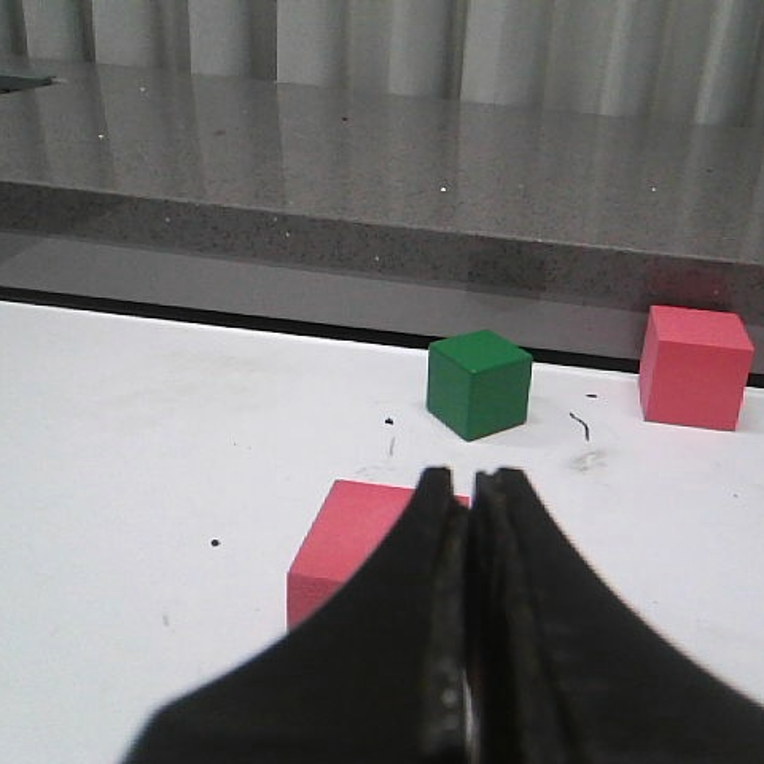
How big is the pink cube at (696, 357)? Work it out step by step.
True size ≈ 7.9 cm
Edges: (688, 424), (703, 310)
Size in pixels = √((703 − 688)² + (424 − 310)²) = 115 px
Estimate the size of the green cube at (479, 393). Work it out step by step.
True size ≈ 6.9 cm
Edges: (479, 331), (479, 436)
Size in pixels = 436 − 331 = 105 px
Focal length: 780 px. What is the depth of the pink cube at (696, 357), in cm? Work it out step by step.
Distance = focal length × true size ÷ size in pixels = 780 × 7.9 ÷ 115 = 53.6 cm
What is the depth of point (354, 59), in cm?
118.9
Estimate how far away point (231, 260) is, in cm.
59.0
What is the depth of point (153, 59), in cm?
120.7
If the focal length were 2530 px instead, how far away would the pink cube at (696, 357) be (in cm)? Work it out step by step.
Distance = focal length × true size ÷ size in pixels = 2530 × 7.9 ÷ 115 = 173.8 cm
